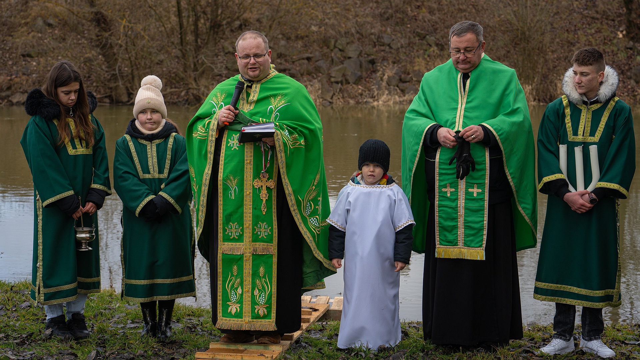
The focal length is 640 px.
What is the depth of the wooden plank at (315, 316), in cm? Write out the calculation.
Opposite edges: (301, 305), (329, 305)
Physical size ≈ 22.6 cm
Size in pixels = 329 - 301 = 28 px
Depth = focal length × physical size / size in pixels = 640 × 22.6 / 28 = 516.6 cm
